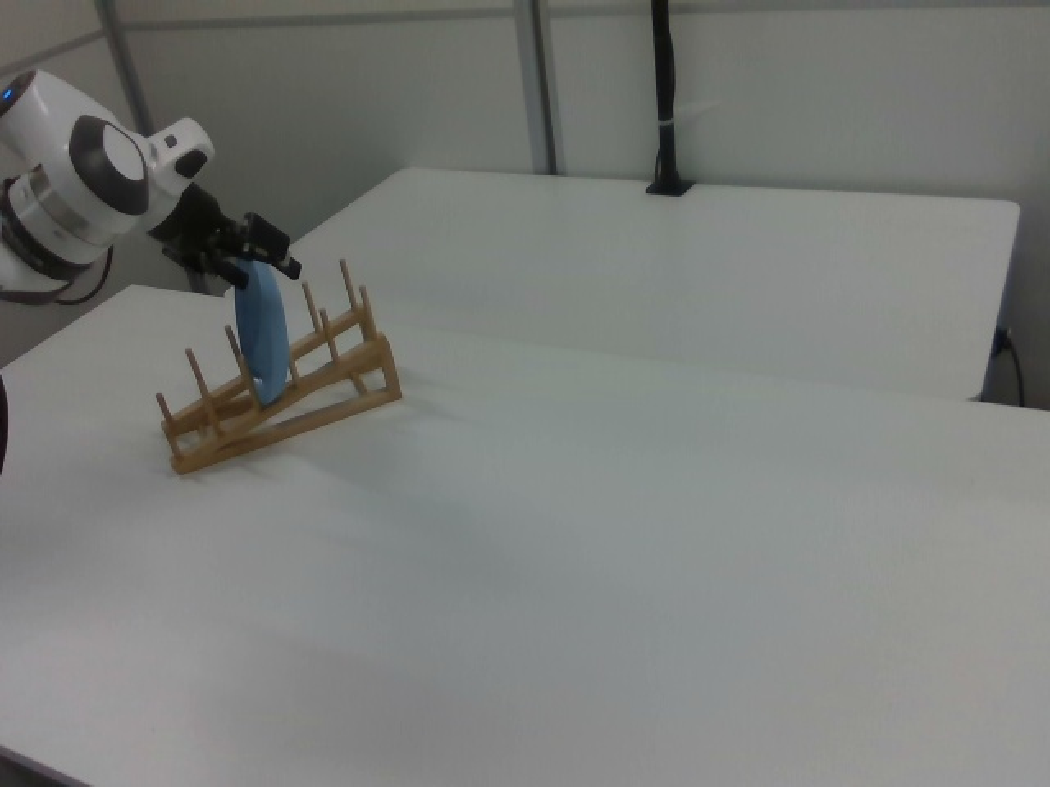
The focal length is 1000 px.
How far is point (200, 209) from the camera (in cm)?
107.0
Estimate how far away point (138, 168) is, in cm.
93.8
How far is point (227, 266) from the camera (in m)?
1.20
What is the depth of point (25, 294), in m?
0.93
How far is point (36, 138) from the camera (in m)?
0.91
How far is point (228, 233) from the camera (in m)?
1.10
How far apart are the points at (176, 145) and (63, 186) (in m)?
0.17
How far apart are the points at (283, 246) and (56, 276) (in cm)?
25.7
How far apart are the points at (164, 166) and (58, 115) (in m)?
0.12
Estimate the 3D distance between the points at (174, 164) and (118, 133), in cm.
7.9
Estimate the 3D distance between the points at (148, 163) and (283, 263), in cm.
19.0
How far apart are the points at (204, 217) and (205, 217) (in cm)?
0.2
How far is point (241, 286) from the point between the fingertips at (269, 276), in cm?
4.3
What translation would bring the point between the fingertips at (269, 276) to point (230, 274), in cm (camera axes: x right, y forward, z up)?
-4.8, 0.2, 0.2
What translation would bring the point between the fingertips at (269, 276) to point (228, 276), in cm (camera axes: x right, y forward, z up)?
-4.9, -0.1, 0.0
